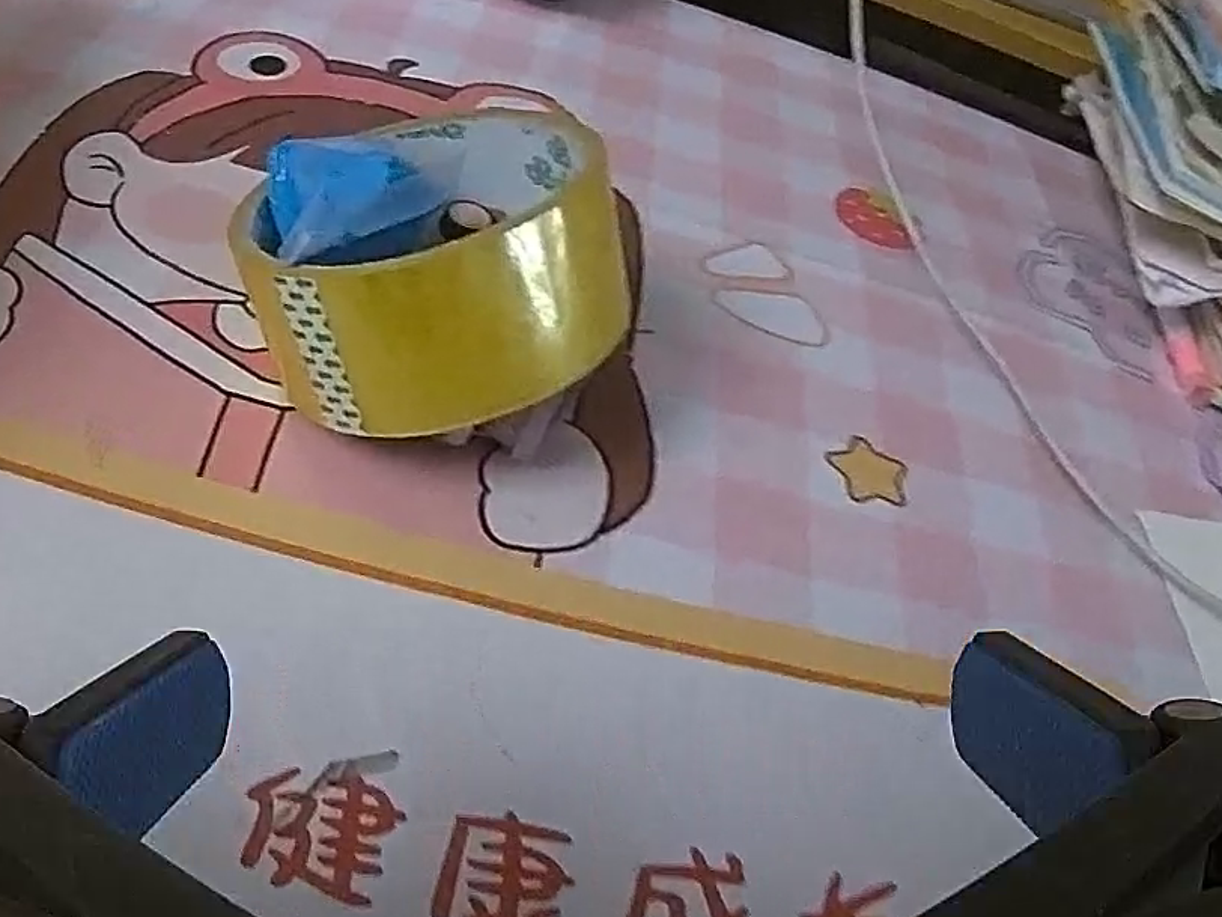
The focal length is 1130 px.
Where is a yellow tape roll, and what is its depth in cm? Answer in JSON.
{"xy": [477, 329], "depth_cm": 24.0}
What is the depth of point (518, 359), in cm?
24.6
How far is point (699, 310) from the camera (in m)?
0.347
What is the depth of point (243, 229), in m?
0.254
